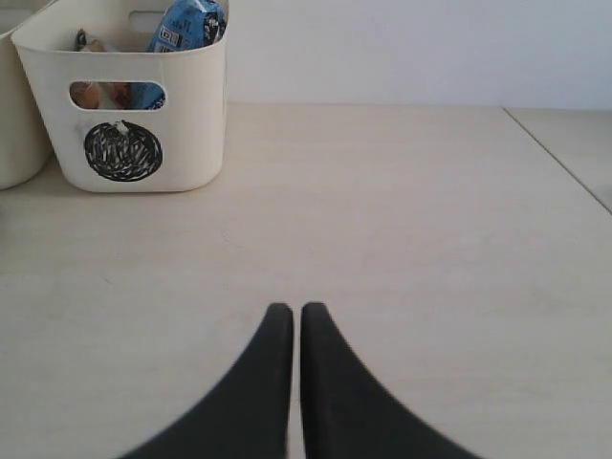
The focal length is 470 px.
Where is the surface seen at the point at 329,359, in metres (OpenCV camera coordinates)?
(0.005, 0.028, 0.088)

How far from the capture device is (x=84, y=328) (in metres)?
0.337

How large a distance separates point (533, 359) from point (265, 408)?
317 millimetres

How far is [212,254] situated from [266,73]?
0.326 meters

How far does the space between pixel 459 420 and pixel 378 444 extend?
26.5 cm

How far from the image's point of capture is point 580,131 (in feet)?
2.097

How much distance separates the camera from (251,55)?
2.050 feet

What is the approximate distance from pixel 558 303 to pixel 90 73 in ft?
1.371

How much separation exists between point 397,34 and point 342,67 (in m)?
0.081

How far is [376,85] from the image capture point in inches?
26.00

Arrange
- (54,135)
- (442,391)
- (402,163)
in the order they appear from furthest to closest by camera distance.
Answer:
(402,163)
(54,135)
(442,391)

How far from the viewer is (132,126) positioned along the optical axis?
1.371 ft

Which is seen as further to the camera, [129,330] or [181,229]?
[181,229]

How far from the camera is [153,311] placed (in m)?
0.352

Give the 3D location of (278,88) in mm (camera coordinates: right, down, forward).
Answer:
(-35, -168, 655)

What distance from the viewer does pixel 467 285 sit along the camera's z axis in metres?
0.389

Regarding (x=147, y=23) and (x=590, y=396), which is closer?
(x=590, y=396)

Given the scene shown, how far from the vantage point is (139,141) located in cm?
42.8

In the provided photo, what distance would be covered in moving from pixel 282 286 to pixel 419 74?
41.1cm

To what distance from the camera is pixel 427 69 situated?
2.136 feet

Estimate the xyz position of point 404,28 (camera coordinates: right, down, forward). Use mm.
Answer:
(129, -235, 614)

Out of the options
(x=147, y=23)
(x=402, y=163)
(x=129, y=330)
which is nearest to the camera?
(x=129, y=330)
